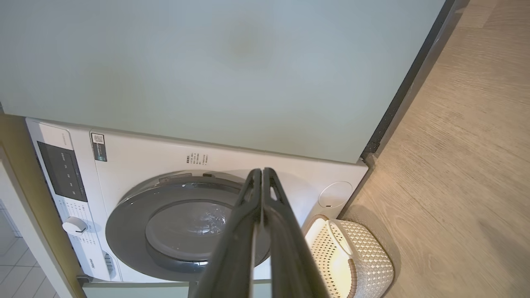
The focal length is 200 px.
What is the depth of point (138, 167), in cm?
43.7
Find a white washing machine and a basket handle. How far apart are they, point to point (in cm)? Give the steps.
White washing machine: pixel (144, 188), depth ≈ 45.3 cm
Basket handle: pixel (348, 251), depth ≈ 46.6 cm
Difference across the image ≈ 49.7 cm
Depth difference = 46.6 - 45.3 = 1.3 cm
Distance = √(difference across the image² + depth difference²) = √(49.7² + 1.3²) = 49.7 cm
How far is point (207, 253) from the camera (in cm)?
67.2
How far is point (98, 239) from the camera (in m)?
0.548
